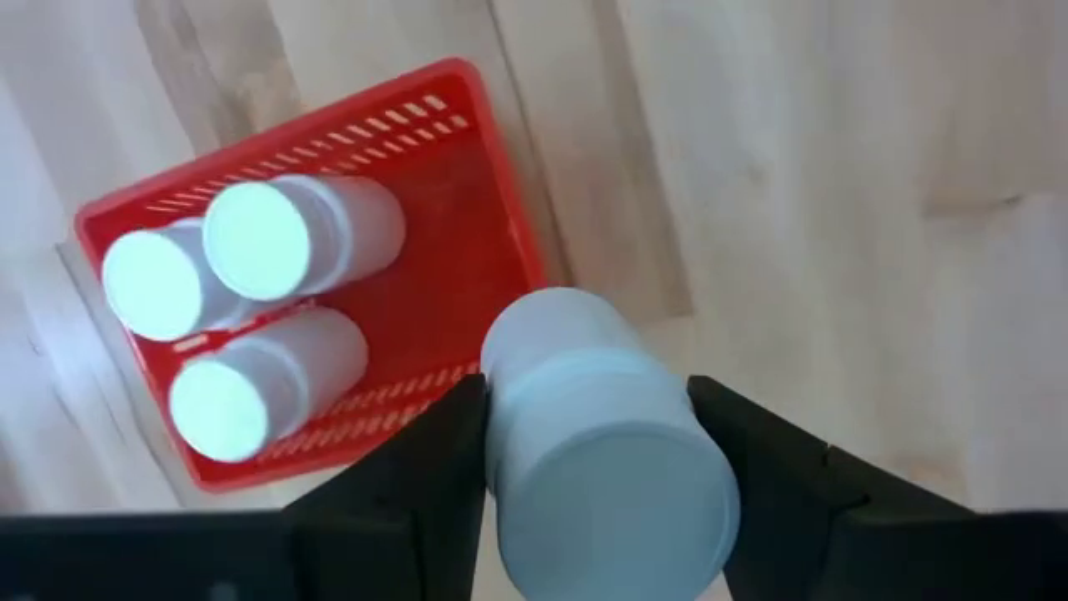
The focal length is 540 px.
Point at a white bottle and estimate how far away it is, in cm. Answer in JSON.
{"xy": [251, 391], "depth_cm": 17.7}
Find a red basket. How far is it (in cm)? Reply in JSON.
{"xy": [409, 134], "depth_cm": 20.2}
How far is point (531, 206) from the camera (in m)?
0.224
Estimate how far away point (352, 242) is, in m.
0.172
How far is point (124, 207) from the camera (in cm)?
18.4
